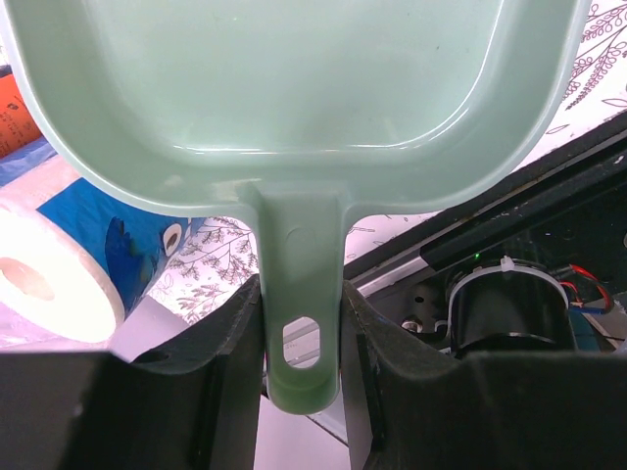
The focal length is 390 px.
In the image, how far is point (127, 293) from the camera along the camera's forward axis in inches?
7.97

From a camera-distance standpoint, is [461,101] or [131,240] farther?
[131,240]

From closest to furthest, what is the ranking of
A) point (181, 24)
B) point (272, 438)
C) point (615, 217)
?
1. point (181, 24)
2. point (615, 217)
3. point (272, 438)

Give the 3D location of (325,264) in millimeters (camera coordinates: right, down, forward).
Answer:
(6, 8, 119)

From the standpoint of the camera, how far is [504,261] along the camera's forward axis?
220 mm

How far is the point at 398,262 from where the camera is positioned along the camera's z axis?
0.26 meters

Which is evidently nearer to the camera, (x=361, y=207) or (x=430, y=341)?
(x=361, y=207)

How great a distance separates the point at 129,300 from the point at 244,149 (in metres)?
0.12

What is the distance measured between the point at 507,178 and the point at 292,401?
0.518 ft

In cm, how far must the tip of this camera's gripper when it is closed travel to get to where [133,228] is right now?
10.8

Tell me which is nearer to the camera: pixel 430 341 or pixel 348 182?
pixel 348 182

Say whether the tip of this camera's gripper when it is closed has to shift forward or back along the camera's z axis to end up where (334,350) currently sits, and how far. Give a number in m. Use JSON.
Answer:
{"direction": "back", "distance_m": 0.018}

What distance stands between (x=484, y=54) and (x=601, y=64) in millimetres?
75

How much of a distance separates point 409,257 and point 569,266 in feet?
0.30

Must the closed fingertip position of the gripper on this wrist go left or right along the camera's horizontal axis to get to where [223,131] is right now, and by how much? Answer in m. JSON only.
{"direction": "left", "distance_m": 0.027}

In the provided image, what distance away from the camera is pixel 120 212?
19.8cm

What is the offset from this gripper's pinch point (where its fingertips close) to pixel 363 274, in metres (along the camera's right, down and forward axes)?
(0.044, 0.008, 0.132)

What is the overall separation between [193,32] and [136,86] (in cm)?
2.6

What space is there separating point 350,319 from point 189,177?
6.8 centimetres

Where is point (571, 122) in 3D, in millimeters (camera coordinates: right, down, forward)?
(122, -53, 174)

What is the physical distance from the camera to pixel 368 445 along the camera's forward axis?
0.07 m

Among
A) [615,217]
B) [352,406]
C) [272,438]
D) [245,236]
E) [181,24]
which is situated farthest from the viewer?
[272,438]

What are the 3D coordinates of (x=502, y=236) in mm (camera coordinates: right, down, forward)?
(116, -1, 225)

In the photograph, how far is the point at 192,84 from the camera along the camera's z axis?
0.12 meters

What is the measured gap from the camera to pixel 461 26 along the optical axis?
0.12 metres

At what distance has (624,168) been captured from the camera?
0.19m

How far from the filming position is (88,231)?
18.3cm
